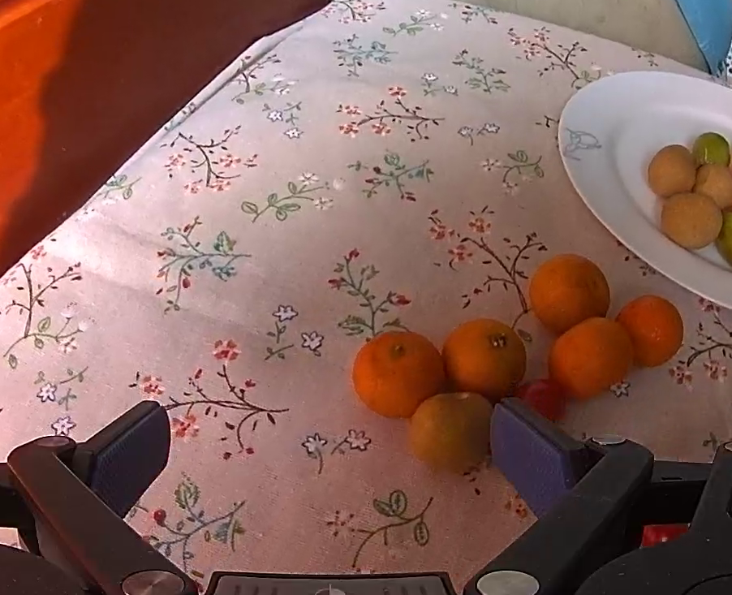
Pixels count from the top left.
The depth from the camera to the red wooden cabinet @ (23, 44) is 0.229 m.
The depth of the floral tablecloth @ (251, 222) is 0.285 m.
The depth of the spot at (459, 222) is 0.285 m.
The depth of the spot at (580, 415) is 0.216 m.
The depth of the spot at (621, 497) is 0.083 m.
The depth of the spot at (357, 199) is 0.296 m.
